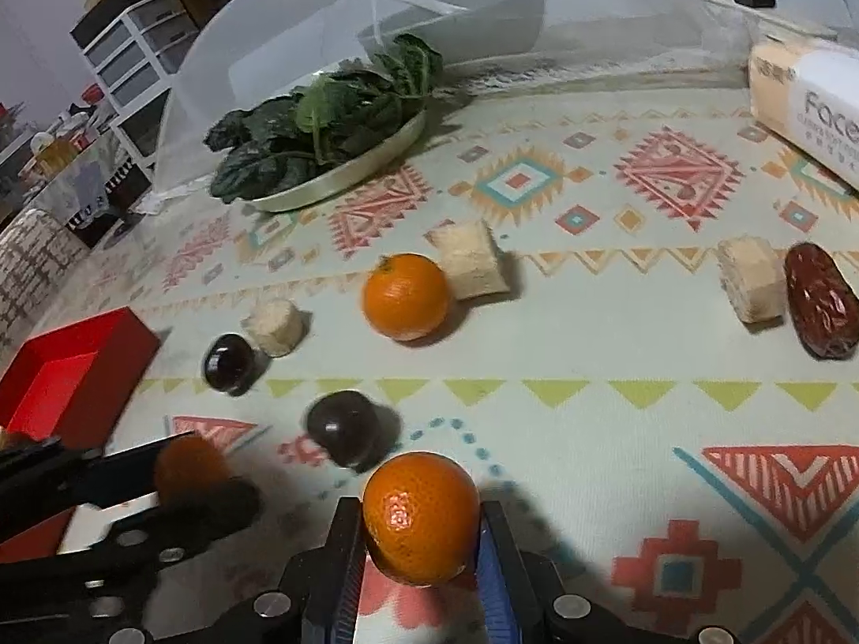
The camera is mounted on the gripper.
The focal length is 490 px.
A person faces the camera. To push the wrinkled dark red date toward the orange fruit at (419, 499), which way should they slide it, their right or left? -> right
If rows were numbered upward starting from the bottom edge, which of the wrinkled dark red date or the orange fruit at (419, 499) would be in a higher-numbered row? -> the wrinkled dark red date
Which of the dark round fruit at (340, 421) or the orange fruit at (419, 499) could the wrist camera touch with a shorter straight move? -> the orange fruit
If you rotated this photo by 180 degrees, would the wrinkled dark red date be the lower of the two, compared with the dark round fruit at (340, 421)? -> yes
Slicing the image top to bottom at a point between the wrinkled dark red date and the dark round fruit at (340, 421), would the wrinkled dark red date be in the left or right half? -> right
